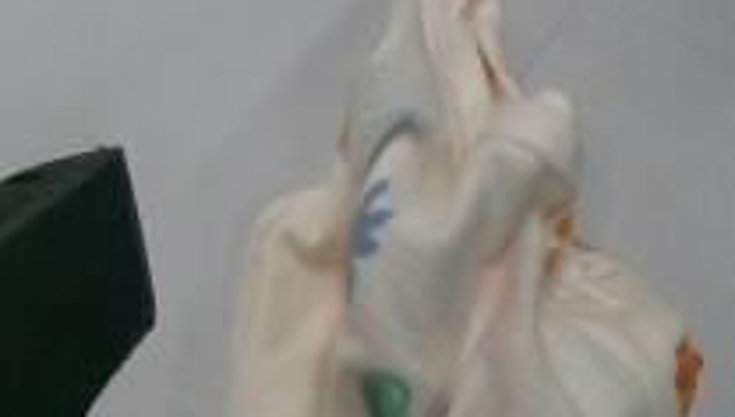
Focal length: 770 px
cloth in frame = yes
